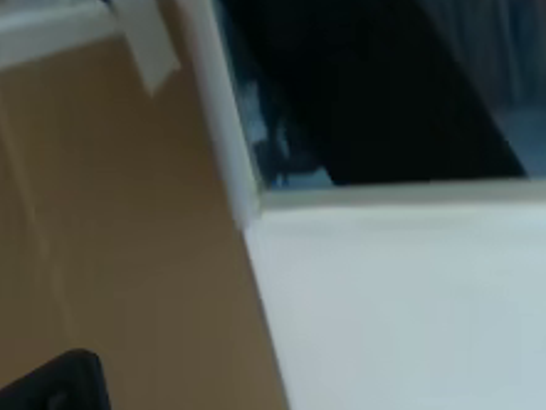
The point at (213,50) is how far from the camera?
around 0.819 m
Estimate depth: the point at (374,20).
around 0.735 m
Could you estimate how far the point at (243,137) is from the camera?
around 0.858 m
